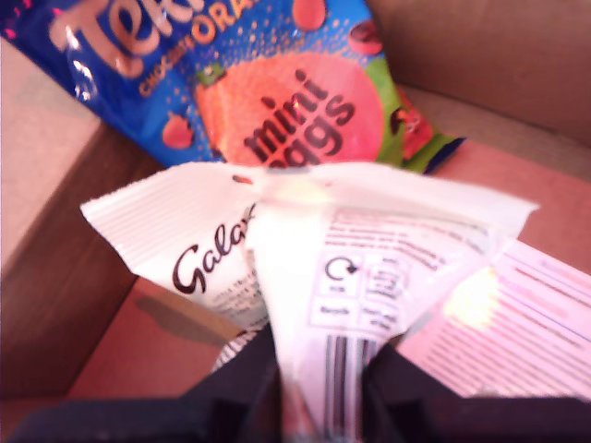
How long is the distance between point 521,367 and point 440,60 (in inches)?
4.99

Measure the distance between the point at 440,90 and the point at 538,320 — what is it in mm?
107

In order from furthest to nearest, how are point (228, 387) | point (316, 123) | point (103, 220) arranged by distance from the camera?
point (316, 123)
point (103, 220)
point (228, 387)

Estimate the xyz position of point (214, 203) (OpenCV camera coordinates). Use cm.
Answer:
(-2.4, -0.6, 11.4)

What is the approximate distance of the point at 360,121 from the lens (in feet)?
0.494

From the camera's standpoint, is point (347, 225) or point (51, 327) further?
point (51, 327)

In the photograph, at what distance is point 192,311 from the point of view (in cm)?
18.4

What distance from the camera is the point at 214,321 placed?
7.15 inches

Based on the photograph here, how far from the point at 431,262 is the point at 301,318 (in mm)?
32

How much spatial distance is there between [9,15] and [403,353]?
0.567 feet

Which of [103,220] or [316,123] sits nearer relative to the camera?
[103,220]

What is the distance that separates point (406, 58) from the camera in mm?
188

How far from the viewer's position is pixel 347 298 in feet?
0.290

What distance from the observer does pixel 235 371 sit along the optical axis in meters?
0.089

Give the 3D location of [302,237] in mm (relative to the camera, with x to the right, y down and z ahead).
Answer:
(0, 3, 98)

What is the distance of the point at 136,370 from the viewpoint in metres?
0.179

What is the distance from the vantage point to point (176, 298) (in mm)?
187

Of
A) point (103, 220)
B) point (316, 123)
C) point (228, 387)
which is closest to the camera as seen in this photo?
point (228, 387)

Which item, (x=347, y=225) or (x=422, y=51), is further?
(x=422, y=51)

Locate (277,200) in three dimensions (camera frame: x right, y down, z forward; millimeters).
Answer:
(-6, -7, 110)

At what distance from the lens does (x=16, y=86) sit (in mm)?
148

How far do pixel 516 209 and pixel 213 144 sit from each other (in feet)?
0.328
